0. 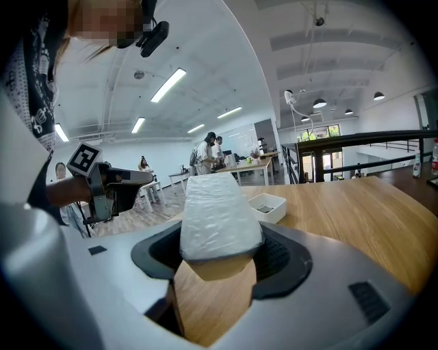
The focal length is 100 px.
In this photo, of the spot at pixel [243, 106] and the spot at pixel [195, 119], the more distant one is the spot at pixel [195, 119].
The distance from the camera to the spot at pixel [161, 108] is 3.65 m.
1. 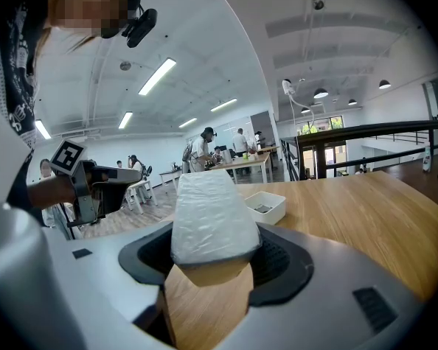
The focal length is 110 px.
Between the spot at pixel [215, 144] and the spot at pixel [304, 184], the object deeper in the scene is the spot at pixel [215, 144].
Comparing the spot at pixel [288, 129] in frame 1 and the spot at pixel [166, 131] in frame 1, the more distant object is the spot at pixel [166, 131] in frame 1.
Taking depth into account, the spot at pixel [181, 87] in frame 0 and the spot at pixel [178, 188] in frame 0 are 4.06 m apart.
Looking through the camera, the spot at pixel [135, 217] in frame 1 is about 2.25 m away.
